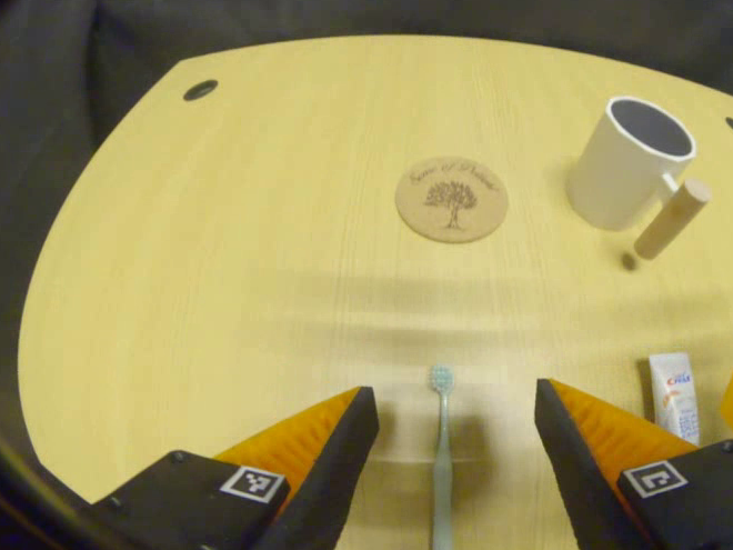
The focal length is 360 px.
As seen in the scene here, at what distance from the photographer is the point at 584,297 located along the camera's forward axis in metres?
0.229

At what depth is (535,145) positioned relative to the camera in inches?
12.22

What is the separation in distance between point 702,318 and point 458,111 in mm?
350

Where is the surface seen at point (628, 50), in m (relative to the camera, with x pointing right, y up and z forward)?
(0.468, 0.488, 0.405)

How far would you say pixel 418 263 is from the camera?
258mm

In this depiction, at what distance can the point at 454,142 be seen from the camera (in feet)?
1.053

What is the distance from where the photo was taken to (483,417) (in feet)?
0.654

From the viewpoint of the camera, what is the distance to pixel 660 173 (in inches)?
7.05

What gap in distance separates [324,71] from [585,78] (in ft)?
1.256

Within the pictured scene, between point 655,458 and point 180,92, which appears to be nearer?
point 655,458

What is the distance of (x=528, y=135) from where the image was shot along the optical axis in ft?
1.047

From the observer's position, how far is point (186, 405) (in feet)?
0.732

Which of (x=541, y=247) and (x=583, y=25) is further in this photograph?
(x=583, y=25)

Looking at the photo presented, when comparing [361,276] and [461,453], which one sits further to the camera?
[361,276]

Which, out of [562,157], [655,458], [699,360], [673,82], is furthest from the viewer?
[673,82]

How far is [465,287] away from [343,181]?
0.152m

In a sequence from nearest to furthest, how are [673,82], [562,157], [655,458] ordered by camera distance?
[655,458], [562,157], [673,82]

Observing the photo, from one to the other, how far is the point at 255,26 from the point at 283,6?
2.82 inches

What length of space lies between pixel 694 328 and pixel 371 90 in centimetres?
44.9

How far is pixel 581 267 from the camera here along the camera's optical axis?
0.793 feet

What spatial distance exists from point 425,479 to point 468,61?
1.763 feet

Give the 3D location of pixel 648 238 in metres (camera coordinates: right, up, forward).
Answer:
(0.200, 0.026, 0.195)

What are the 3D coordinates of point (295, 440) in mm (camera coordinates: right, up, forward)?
(-28, -64, 110)
